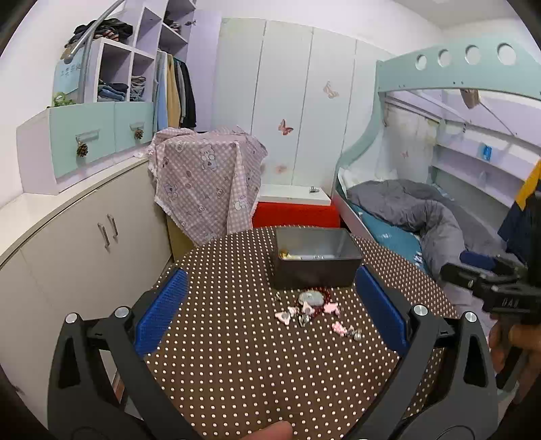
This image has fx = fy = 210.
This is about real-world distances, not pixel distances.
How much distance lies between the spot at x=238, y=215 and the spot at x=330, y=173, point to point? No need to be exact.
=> 4ft.
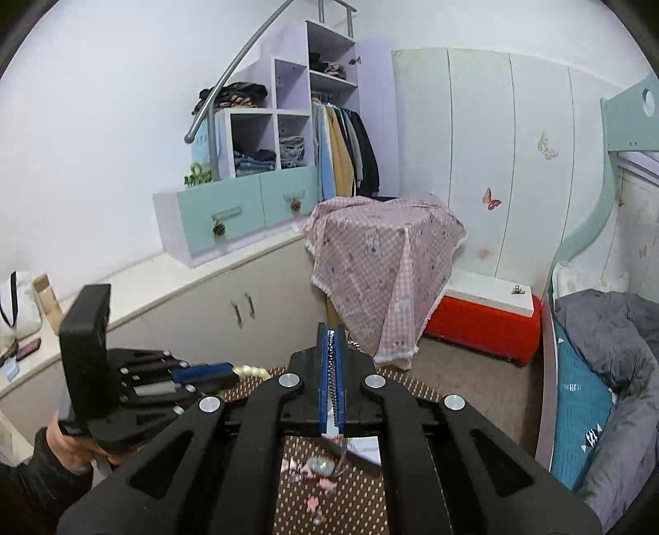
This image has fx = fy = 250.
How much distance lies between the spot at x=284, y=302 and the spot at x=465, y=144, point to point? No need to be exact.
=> 4ft.
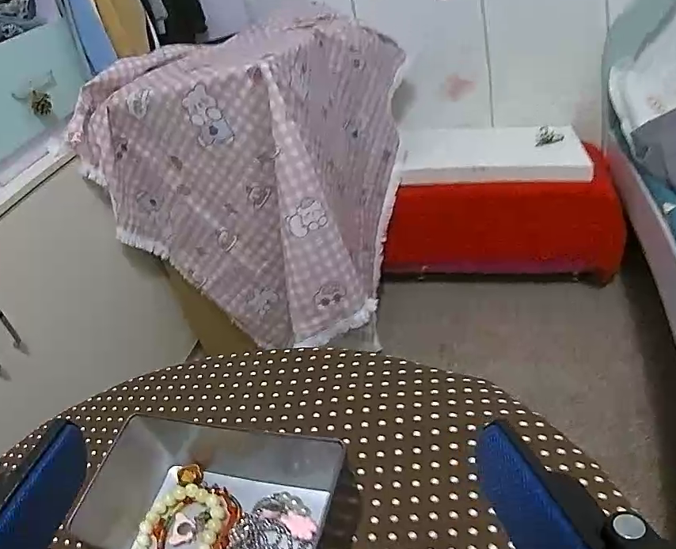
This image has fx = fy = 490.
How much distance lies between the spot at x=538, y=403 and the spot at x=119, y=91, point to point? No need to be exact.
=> 4ft.
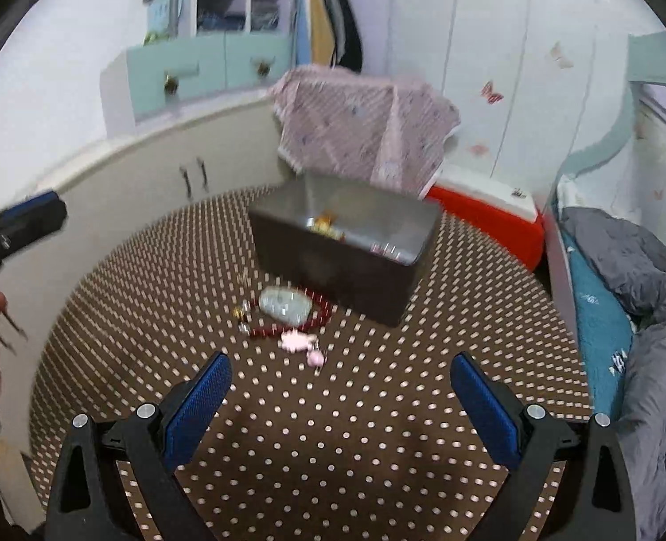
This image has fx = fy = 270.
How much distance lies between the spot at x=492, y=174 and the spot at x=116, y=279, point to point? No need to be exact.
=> 6ft.
